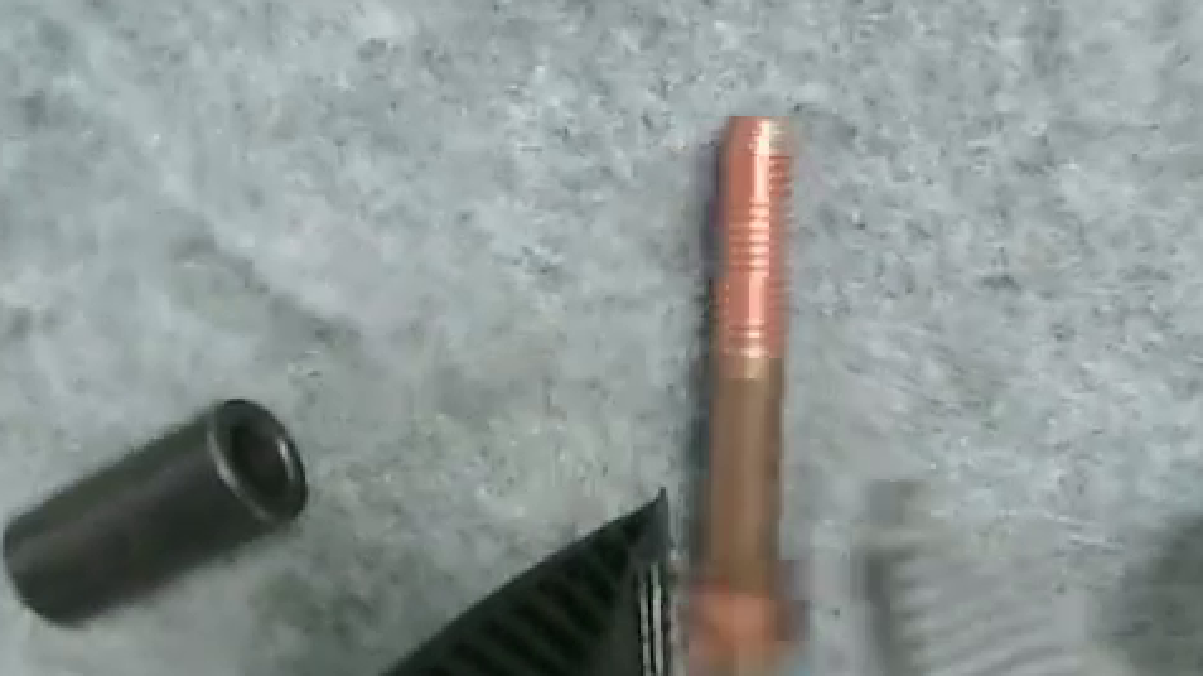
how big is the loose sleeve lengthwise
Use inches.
~1.7 inches.
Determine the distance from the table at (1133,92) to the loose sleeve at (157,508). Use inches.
~5.4 inches.
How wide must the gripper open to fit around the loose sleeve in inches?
~0.7 inches.
